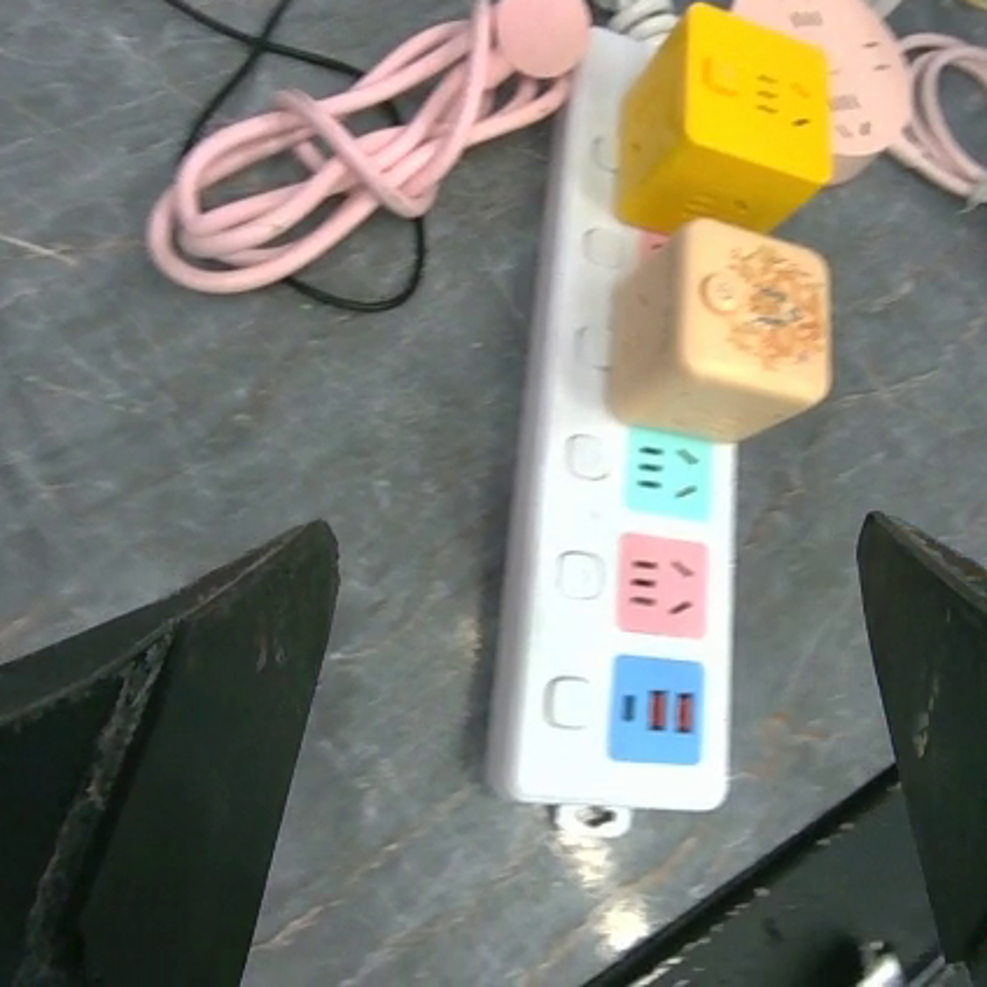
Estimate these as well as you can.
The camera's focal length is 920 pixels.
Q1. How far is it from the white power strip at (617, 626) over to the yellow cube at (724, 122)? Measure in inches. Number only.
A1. 6.9

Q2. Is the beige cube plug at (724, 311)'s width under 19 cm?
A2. yes

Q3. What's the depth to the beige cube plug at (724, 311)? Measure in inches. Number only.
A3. 11.2

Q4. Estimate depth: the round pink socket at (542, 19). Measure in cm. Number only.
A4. 34.5

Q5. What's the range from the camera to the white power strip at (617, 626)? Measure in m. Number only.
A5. 0.308

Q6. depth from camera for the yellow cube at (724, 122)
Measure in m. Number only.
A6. 0.309

